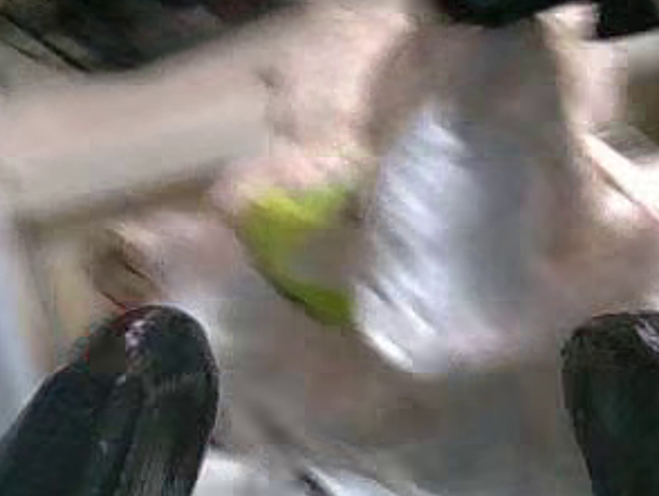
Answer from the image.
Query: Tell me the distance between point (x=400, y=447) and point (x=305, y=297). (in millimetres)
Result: Roughly 84 mm
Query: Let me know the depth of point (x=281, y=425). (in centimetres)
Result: Roughly 32.1 cm
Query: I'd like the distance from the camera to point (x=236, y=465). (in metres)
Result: Roughly 0.319 m
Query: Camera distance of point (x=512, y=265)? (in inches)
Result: Roughly 13.2 in
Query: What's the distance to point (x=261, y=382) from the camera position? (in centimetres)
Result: Roughly 34.1 cm
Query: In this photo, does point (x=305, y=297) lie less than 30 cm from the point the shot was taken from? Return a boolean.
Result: False
